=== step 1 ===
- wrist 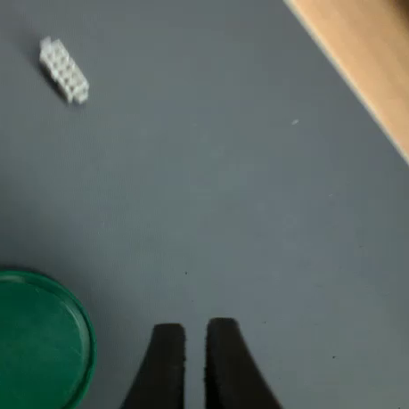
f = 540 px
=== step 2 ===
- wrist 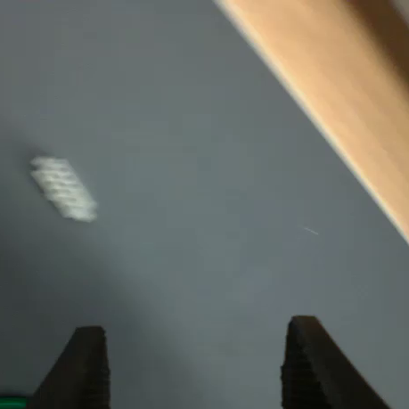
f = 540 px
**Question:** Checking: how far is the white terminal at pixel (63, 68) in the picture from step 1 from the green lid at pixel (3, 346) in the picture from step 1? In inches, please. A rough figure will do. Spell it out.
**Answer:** six inches

